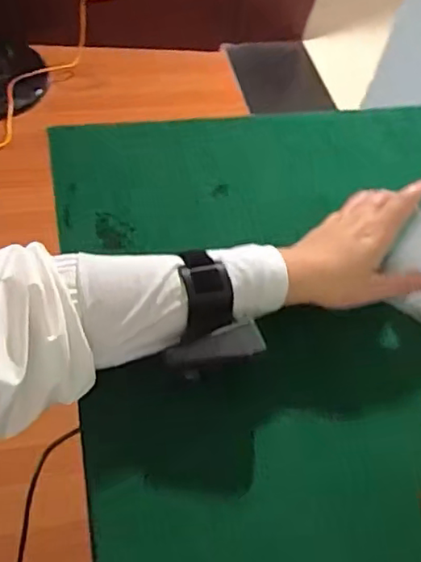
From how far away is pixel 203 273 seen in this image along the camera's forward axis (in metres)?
0.45

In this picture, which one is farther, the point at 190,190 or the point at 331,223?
the point at 190,190

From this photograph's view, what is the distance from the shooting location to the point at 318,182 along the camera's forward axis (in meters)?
0.60

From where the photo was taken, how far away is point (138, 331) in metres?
0.43

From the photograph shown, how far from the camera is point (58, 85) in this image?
66.73 inches

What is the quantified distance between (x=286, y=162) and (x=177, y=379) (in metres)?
0.25

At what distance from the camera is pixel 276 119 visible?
0.63 meters

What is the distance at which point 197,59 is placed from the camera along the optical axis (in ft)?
6.08

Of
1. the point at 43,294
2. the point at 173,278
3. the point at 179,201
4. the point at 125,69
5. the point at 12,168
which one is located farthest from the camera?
the point at 125,69

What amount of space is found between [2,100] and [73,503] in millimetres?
1275

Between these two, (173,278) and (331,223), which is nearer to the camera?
(173,278)

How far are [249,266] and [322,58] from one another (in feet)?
5.78

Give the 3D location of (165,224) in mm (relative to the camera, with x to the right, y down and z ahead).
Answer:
(-41, -52, 548)

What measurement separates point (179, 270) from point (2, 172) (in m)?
1.25

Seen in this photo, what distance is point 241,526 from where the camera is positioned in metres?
0.41

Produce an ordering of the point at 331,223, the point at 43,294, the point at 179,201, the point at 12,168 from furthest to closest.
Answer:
the point at 12,168 → the point at 179,201 → the point at 331,223 → the point at 43,294

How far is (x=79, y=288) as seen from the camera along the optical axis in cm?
42.0

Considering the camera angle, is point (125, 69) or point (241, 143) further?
point (125, 69)

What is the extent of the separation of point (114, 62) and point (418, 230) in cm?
143.2

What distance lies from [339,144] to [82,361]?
1.176 feet

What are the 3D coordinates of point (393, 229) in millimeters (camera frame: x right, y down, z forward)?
(145, -41, 486)

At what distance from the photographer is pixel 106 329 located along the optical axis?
1.368ft

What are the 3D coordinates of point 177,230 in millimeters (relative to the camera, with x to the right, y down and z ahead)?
(-31, -46, 546)
